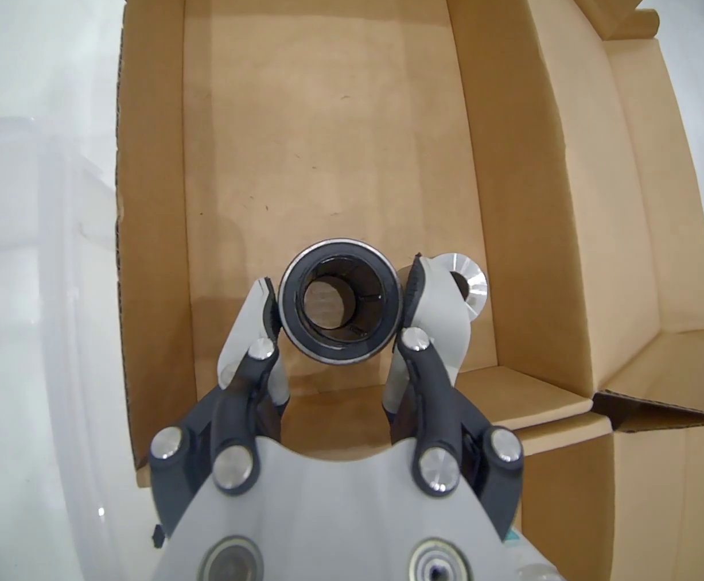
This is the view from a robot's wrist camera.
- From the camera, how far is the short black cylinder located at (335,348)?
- 4.2 inches.
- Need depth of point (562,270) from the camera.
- 5.8 inches.
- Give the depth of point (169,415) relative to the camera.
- 5.1 inches.
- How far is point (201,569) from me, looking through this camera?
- 1.7 inches.
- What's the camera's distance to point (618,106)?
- 9.4 inches.
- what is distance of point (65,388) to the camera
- 6.1 inches.
